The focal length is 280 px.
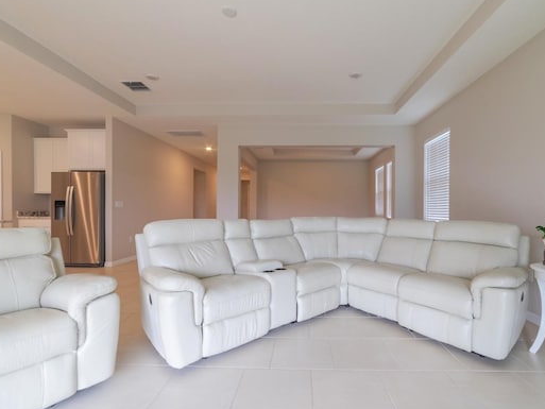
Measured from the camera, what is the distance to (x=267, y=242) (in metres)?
3.18

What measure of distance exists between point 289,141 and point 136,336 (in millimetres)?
4119

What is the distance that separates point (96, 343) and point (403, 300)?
2.30 meters

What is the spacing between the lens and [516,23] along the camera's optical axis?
90.2 inches

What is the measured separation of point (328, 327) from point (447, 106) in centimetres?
369

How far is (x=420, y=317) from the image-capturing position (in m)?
2.26

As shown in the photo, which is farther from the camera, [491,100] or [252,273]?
[491,100]

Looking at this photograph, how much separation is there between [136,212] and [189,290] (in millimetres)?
4719

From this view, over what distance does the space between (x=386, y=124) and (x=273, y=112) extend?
220 centimetres

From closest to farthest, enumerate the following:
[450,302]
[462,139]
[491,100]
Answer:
[450,302] < [491,100] < [462,139]

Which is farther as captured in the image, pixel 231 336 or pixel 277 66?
pixel 277 66

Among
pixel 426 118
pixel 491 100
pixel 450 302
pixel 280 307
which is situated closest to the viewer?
pixel 450 302

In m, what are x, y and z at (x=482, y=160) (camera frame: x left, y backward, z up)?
(-2.60, -3.30, 0.54)

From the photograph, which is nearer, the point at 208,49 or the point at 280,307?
the point at 280,307

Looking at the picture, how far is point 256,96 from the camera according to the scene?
4.62 m

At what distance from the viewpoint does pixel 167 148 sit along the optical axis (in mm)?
7335

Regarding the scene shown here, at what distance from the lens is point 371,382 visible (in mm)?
1713

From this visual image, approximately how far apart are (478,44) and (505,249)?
1.94 metres

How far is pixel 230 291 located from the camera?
215 cm

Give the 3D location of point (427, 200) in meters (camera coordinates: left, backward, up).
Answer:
(-2.81, -4.91, 0.07)

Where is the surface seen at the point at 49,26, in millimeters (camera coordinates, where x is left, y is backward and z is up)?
(2149, -3043, 1731)

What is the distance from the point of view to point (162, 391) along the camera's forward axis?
1744mm

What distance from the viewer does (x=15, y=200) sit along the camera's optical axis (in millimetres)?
5427
